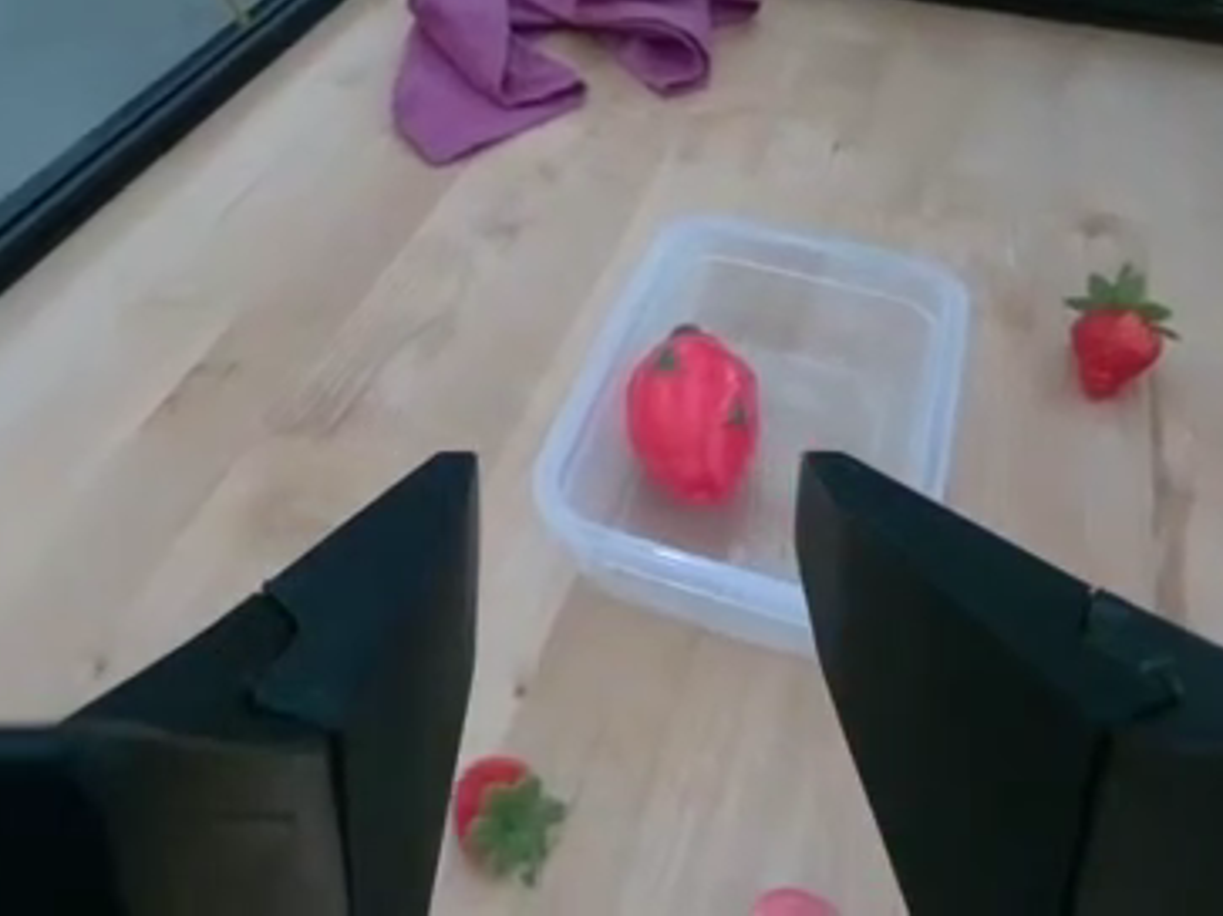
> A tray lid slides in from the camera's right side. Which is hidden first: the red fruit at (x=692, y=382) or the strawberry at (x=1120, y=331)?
the strawberry
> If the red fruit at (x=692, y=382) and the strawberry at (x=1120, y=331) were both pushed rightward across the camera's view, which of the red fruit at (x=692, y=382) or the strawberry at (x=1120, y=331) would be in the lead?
the strawberry
